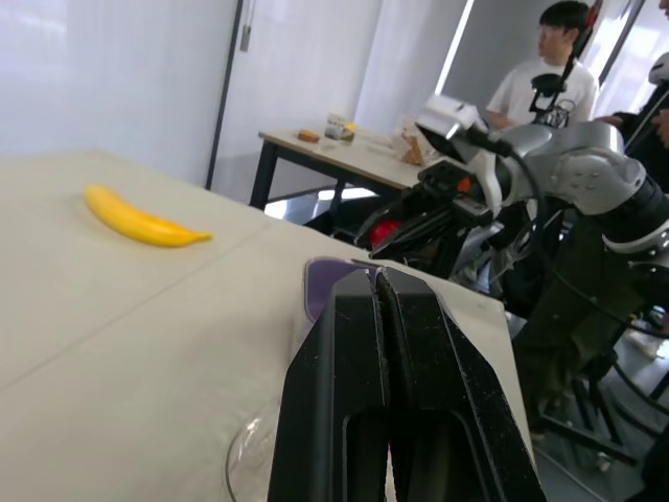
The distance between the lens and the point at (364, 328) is 6.8 cm.
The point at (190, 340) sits 37.2 cm from the camera.
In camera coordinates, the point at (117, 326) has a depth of 36.1 cm.
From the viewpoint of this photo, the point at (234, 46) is 117.2 cm away.
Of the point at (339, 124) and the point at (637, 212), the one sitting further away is the point at (339, 124).
